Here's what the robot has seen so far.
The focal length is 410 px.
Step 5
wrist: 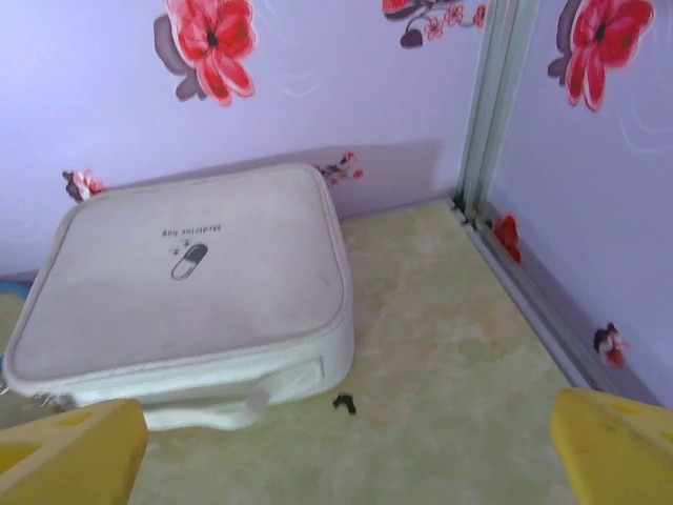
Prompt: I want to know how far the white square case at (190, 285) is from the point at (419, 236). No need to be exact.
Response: 264mm

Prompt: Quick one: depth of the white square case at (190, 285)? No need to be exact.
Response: 323mm

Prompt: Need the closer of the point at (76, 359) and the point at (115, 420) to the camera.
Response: The point at (115, 420)

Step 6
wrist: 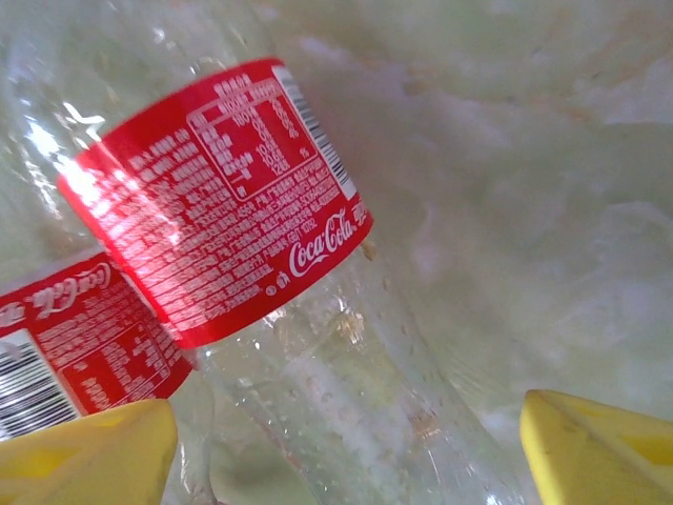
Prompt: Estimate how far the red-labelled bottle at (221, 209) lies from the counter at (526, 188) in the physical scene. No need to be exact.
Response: 102mm

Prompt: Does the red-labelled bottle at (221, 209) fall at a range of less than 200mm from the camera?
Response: Yes

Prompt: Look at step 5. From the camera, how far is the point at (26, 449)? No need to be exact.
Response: 70mm

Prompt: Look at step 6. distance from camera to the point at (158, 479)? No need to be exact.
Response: 86mm

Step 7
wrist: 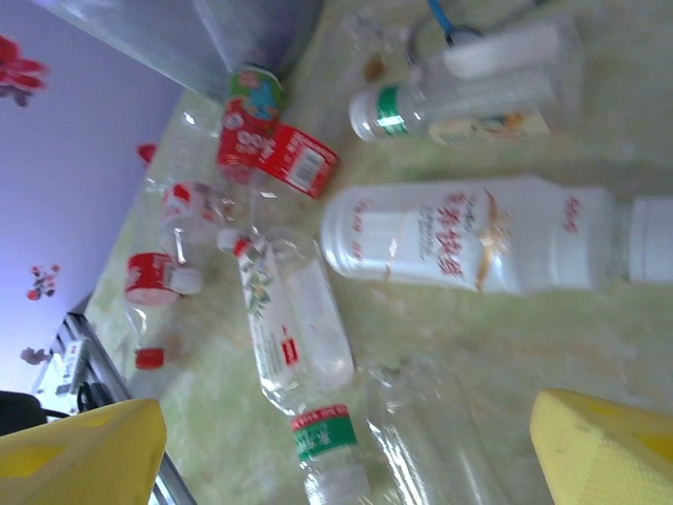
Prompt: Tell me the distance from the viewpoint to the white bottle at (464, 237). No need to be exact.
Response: 220mm

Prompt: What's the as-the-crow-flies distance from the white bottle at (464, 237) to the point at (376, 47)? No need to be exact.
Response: 273mm

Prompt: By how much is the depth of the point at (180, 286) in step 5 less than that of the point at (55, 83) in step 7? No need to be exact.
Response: 300mm

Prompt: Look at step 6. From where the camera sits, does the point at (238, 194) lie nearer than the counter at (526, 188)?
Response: Yes

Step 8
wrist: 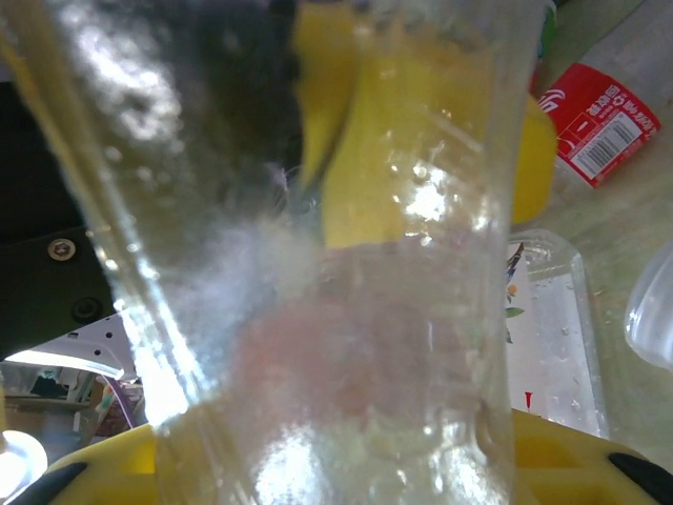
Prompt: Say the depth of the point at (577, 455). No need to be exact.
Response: 62mm

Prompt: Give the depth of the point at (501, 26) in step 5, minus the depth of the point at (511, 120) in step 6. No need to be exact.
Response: 271mm

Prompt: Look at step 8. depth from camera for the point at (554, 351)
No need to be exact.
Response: 252mm

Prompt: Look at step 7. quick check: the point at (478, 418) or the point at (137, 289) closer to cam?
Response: The point at (478, 418)

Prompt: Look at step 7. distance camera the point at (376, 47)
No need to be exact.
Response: 407mm

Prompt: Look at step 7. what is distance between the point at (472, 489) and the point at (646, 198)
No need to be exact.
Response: 197mm

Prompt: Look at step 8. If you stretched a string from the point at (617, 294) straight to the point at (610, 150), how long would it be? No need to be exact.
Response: 82mm

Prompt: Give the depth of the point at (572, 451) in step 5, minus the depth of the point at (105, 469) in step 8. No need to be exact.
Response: 23mm

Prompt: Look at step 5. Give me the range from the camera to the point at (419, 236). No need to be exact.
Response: 476mm

